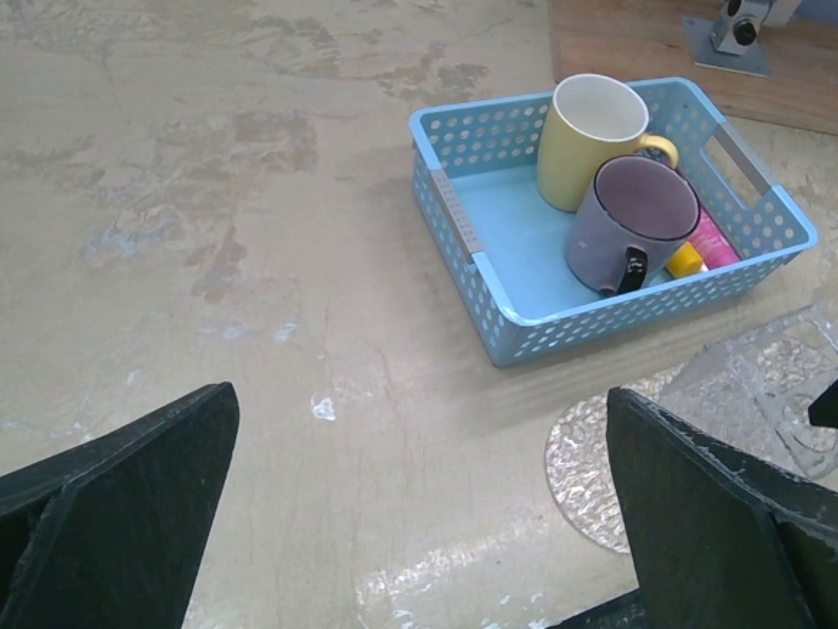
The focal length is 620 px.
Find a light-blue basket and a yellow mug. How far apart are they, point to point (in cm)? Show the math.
Light-blue basket: at (499, 231), depth ~ 55.3 cm
Yellow mug: at (596, 121), depth ~ 54.0 cm
Offset in the image plane ~ 12.7 cm
Depth offset = 55.3 - 54.0 = 1.3 cm
Distance = sqrt(offset in the image plane**2 + depth offset**2) = sqrt(12.7**2 + 1.3**2) = 12.8 cm
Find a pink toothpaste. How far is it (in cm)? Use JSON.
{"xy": [709, 242], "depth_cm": 55.6}
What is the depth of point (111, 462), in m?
0.094
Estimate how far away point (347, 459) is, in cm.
42.3
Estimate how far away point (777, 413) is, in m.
0.505
